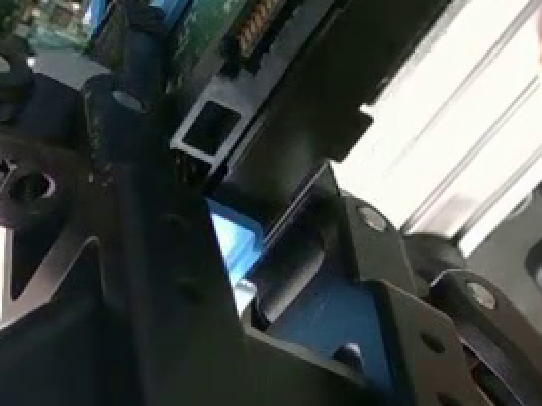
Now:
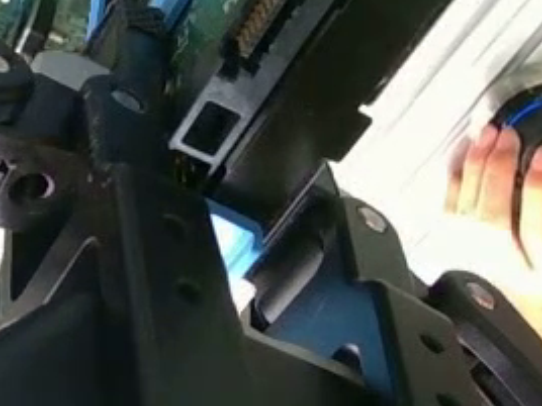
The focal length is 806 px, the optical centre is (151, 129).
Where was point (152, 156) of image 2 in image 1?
on the gripper
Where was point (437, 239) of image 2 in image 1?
[525, 105]
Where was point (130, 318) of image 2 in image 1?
on the gripper
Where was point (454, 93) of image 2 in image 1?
out of view
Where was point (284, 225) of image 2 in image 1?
moved
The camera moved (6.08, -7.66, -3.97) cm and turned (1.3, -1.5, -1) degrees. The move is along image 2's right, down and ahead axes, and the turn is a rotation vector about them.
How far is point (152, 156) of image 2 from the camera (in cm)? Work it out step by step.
Match in image 1: it moves with the camera, so can't triangulate
Depth by eye ≈ 10.9 cm
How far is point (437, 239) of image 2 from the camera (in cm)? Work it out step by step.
Match in image 1: (525, 105)
Lens distortion: small
Corrected for the turn = (525, 105) rotated by (-1.3, 1.5, 1) degrees = (551, 130)
Disparity in x = 551 − 437 = 114 px
Pixels from centre = 551 − 151 = 400 px
Depth = (focal length × move right − pixels from centre × move ahead) ÷ disparity = (806 × 6.08 − 400 × (-3.97)) ÷ 114 = (4900.48 − (-1588)) ÷ 114 = 6488.48 ÷ 114 = 56.9 cm
